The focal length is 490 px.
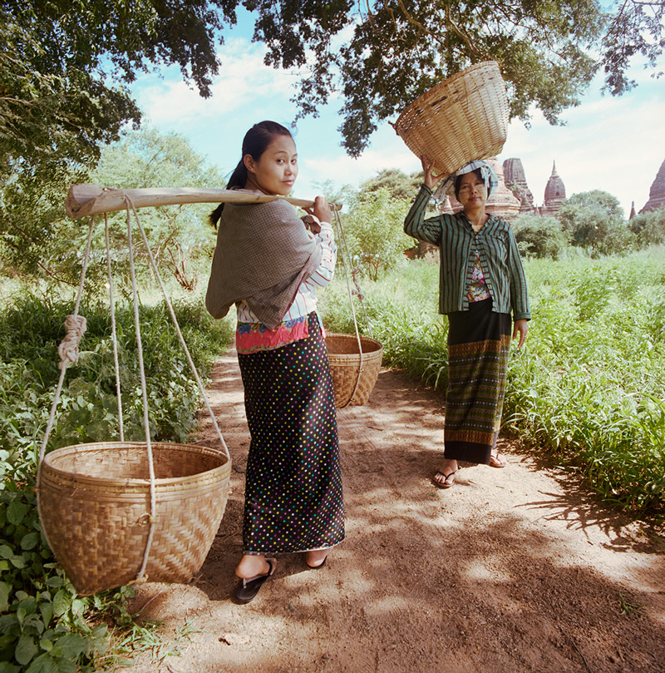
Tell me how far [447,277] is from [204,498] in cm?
204

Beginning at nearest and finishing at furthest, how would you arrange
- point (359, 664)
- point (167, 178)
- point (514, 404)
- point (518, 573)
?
point (359, 664)
point (518, 573)
point (514, 404)
point (167, 178)

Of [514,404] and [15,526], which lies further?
[514,404]

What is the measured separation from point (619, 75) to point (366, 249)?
813 centimetres

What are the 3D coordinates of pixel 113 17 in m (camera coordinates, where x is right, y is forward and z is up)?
(-2.15, 4.82, 3.13)

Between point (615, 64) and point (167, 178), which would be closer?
point (615, 64)

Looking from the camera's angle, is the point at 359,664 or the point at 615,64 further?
the point at 615,64

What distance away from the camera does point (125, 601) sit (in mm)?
1882

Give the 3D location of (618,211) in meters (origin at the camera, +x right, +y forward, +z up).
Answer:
(16.55, 28.31, 7.20)

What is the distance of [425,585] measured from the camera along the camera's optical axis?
2.12 metres

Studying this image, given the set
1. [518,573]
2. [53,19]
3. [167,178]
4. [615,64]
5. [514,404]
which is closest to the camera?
[518,573]

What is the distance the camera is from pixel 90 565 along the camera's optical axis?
1.46m

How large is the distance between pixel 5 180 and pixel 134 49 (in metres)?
2.66

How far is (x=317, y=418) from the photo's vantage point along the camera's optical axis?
6.70 ft

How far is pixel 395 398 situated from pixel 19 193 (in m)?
5.65

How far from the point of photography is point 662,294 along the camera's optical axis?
6.68 meters

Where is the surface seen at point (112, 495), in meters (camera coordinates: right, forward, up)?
(-0.63, 1.40, -0.45)

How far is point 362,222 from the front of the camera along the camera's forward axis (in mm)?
13773

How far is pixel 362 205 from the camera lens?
47.6 ft

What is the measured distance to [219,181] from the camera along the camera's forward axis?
52.6ft

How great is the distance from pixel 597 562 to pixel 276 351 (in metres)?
1.76

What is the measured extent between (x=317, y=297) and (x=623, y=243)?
2088 cm

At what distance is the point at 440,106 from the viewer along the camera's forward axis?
2676mm
